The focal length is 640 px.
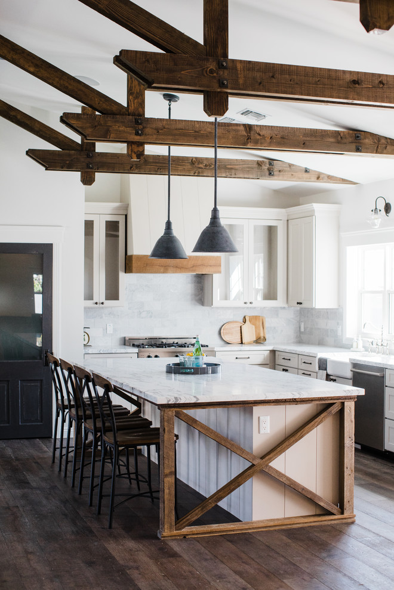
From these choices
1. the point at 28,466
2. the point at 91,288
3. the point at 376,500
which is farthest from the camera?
the point at 91,288

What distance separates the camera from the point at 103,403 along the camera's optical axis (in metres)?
4.42

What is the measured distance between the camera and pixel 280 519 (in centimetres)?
403

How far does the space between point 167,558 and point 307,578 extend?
0.77m

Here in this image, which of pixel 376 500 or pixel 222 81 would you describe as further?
pixel 376 500

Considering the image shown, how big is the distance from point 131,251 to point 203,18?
13.1 ft

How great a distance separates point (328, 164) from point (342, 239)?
1213 mm

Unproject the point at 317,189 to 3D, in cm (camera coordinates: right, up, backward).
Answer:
(150, 131, -796)

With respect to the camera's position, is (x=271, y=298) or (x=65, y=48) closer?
(x=65, y=48)

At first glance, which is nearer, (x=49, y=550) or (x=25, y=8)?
(x=49, y=550)

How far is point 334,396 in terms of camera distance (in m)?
4.11

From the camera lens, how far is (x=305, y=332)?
8.33m

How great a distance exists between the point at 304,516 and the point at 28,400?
3.57 metres

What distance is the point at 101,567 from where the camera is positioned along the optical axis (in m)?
3.43

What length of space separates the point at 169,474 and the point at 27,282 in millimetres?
3521

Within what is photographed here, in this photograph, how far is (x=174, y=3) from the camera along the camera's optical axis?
13.4 ft

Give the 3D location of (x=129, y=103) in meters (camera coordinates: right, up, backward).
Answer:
(-0.51, 1.43, -4.80)

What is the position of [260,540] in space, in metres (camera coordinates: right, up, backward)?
(0.38, -1.46, -3.81)

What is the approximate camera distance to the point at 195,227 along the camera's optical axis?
7574 millimetres

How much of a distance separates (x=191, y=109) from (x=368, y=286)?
2.90m

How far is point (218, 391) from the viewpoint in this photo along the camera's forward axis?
13.1 feet

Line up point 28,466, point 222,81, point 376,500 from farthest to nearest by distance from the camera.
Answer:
1. point 28,466
2. point 376,500
3. point 222,81

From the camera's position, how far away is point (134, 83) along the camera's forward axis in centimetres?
480
